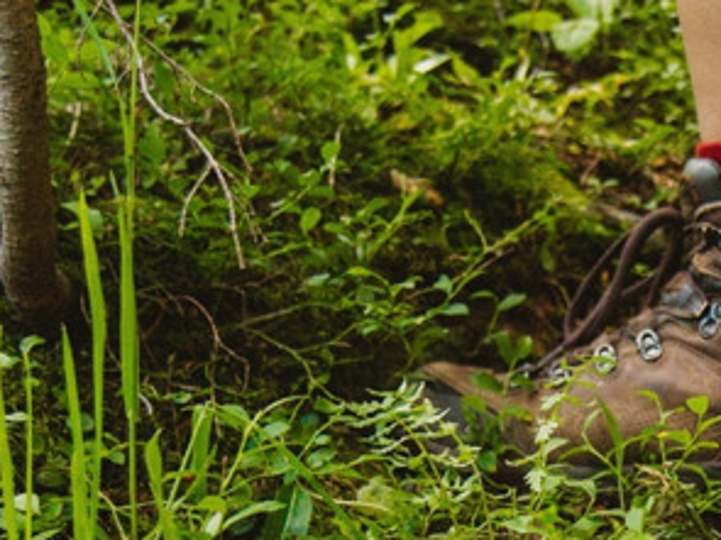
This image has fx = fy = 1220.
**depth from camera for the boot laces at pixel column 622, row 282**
29.0 in.

